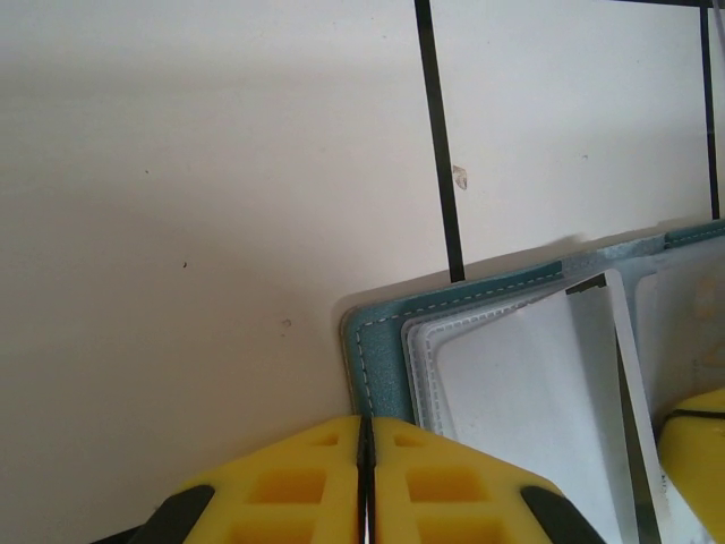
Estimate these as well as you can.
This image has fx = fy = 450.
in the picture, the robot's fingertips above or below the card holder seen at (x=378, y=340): below
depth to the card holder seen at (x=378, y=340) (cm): 9.1
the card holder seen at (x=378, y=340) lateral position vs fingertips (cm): 0.2 right
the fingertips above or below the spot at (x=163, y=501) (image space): above
